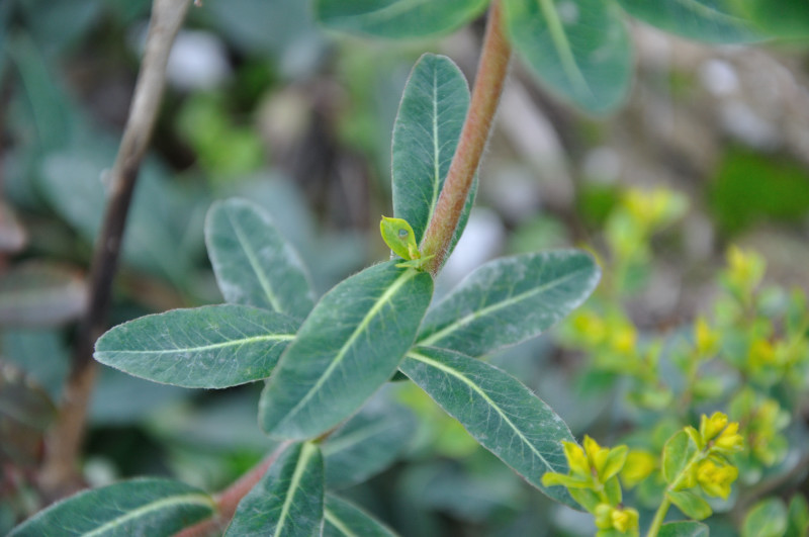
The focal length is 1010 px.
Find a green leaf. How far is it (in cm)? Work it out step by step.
Position in the image: (428, 141)
Edges: (420, 244), (438, 56)
Apparent size = √((438 - 420)² + (244 - 56)²) = 189 px
Physical size ≈ 4.3 cm
Distance from the camera = focal length · physical size / apparent size = 1010 · 4.3 / 189 = 23.0 cm
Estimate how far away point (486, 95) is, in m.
0.210
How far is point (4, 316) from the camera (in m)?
0.335
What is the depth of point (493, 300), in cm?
24.7
